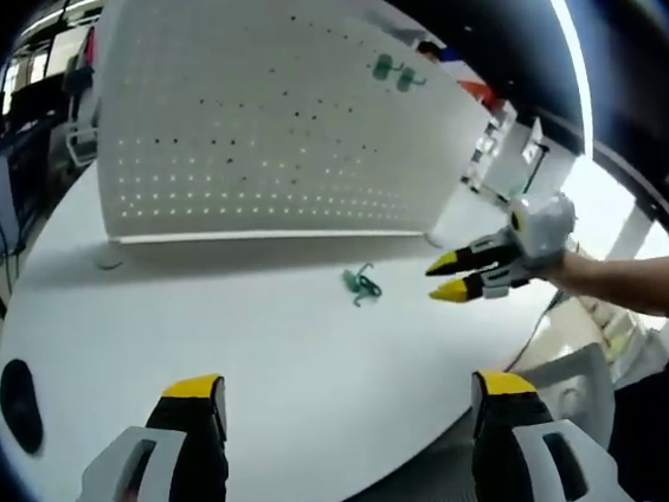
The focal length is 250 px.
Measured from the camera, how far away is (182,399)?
0.229 feet

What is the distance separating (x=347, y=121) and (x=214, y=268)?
0.932ft

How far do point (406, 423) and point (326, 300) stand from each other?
0.192 meters

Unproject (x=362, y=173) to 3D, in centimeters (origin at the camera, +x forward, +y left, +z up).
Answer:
(42.2, -4.8, 13.5)

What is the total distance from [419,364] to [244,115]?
1.284 ft

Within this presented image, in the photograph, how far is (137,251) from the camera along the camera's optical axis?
28.4 cm

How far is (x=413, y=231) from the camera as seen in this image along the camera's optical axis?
61.0cm

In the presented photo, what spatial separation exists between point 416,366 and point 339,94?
0.384 meters

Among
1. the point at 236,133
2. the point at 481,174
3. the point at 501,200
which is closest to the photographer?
the point at 236,133

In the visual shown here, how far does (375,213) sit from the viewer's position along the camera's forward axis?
1.646 feet

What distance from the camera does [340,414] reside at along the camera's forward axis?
0.695 ft

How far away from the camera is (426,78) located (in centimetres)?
33.7

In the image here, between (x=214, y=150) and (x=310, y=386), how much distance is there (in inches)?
11.92

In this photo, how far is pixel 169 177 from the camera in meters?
0.270

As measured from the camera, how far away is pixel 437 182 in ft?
1.742

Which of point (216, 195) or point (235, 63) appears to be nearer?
point (235, 63)

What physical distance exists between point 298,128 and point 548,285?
105.7 centimetres

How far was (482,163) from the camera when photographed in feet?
12.242

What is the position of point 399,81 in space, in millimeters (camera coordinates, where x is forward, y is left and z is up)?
(324, -99, 271)

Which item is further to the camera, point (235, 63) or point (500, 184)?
point (500, 184)

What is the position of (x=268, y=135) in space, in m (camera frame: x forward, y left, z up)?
(0.305, 0.090, 0.155)

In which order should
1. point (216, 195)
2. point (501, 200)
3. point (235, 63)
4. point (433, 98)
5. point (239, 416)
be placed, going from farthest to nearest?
1. point (501, 200)
2. point (433, 98)
3. point (216, 195)
4. point (235, 63)
5. point (239, 416)
